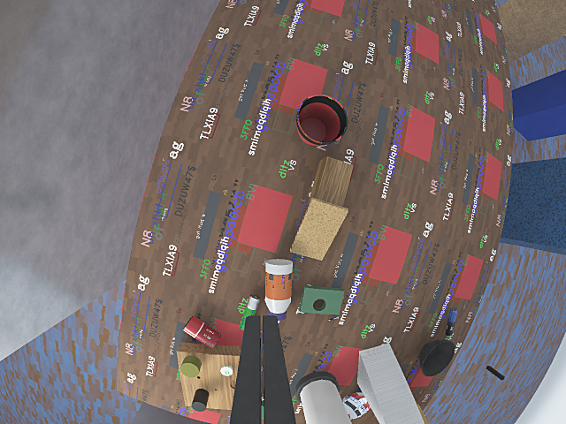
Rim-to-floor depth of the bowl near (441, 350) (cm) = 4.0
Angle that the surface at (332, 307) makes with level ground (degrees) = 0
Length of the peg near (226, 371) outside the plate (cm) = 0.7
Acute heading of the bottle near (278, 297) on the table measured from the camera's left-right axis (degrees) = 89
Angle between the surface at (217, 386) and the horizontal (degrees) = 0
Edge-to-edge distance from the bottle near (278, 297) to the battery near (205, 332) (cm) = 9.3
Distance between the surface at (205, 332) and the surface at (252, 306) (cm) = 9.5
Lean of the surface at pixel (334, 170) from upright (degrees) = 90
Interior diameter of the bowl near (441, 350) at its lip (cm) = 9.3
